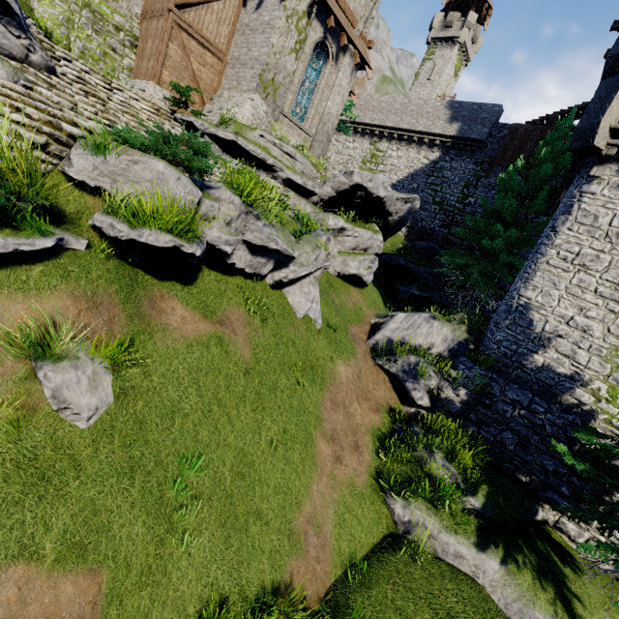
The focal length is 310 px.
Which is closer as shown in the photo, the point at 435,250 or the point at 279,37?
the point at 279,37

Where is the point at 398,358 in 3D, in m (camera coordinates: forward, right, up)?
(12.03, 3.48, -1.90)

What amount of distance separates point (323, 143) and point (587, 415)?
1763 cm

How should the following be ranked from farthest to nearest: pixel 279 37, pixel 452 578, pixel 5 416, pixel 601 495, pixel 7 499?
pixel 279 37
pixel 601 495
pixel 452 578
pixel 5 416
pixel 7 499

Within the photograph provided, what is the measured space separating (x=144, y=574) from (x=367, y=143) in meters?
32.6

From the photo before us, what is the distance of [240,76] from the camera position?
1512 centimetres

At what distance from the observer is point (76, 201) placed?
5.67 metres

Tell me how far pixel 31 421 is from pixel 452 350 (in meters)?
12.0

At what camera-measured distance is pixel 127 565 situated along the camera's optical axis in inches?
173

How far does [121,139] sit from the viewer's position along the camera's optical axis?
611 cm

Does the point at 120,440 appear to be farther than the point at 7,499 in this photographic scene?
Yes

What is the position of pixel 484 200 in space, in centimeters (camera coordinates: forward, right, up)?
(1806, 1019, 635)

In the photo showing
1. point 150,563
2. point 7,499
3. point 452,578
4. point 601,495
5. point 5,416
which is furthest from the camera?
point 601,495

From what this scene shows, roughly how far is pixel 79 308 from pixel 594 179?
46.1ft

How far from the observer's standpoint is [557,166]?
16078mm

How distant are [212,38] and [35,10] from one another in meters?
6.83

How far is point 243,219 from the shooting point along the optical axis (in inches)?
301

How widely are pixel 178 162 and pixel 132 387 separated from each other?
15.9 ft

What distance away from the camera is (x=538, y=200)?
621 inches

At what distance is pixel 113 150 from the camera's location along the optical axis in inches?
225

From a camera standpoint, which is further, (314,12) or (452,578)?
(314,12)

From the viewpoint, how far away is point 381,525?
26.5 ft

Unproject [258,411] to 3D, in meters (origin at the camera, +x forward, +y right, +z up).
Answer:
(7.31, -1.20, -2.41)
